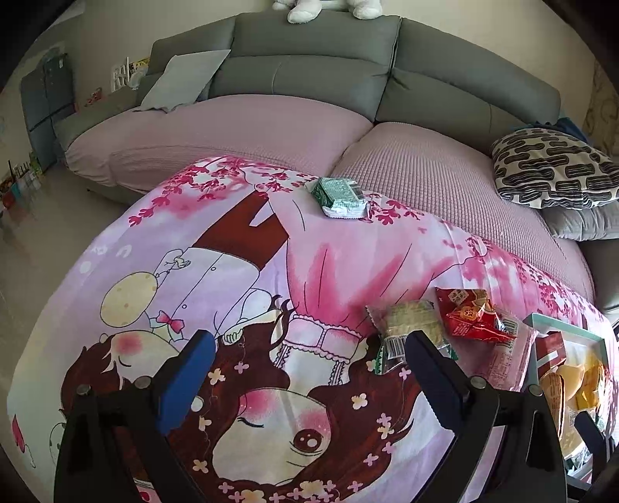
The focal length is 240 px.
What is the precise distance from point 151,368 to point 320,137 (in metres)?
0.535

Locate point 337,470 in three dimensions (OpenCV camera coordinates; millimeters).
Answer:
(20, 142, 120)

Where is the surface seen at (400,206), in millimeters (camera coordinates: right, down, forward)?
(125, -82, 302)

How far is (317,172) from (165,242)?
0.291 meters

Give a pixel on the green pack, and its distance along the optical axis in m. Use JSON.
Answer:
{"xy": [341, 196], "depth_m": 0.265}

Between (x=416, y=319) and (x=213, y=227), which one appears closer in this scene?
(x=416, y=319)

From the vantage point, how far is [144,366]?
0.474 feet

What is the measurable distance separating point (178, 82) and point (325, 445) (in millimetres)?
1273

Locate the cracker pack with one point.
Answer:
(412, 329)

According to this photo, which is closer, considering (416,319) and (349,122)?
(416,319)

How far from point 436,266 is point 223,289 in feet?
0.731

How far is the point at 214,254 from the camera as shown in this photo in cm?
21.3

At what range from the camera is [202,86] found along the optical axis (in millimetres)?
757

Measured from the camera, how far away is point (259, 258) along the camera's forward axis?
0.217 m

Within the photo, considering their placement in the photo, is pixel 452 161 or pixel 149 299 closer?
pixel 149 299

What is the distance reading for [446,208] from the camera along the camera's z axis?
0.329m

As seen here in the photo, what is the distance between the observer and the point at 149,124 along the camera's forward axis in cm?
57.2

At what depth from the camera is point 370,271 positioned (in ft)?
0.752

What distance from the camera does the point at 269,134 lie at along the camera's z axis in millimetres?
467
